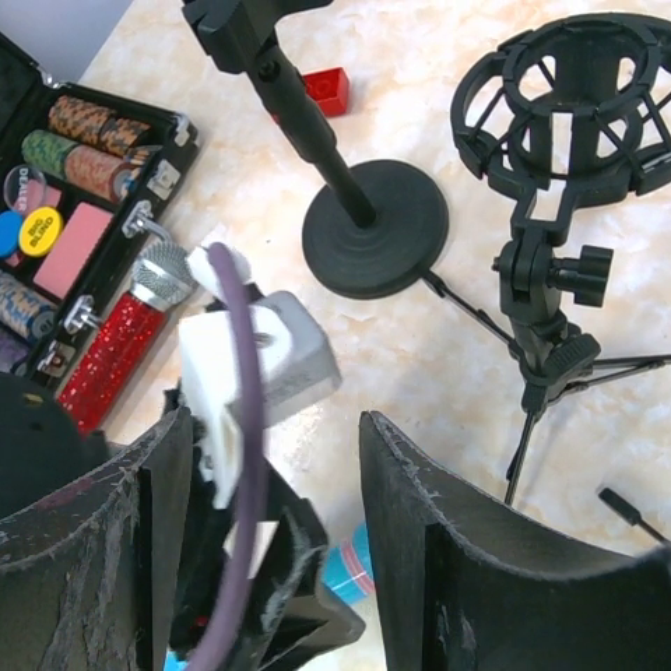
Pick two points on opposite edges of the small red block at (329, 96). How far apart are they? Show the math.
Actual size ≈ 4.0 cm
Edges: (324, 70), (333, 117)
Size in the image = sqrt((333 - 324)^2 + (117 - 70)^2) = 48 px
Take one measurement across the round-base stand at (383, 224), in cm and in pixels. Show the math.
Actual size ≈ 10.8 cm
Edges: (313, 273), (436, 187)
Size in the image = sqrt((436 - 313)^2 + (273 - 187)^2) = 150 px
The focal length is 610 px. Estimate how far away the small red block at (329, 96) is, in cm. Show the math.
Depth = focal length * actual size / size in the image = 610 * 4.0 / 48 = 50.8 cm
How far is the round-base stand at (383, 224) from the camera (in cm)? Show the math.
Depth = focal length * actual size / size in the image = 610 * 10.8 / 150 = 43.9 cm
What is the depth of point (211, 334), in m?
0.210
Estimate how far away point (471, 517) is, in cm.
8.3
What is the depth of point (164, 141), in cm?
53.1
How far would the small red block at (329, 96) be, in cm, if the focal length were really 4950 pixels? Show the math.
Depth = focal length * actual size / size in the image = 4950 * 4.0 / 48 = 412.5 cm
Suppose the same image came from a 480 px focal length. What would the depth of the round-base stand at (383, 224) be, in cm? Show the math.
Depth = focal length * actual size / size in the image = 480 * 10.8 / 150 = 34.6 cm
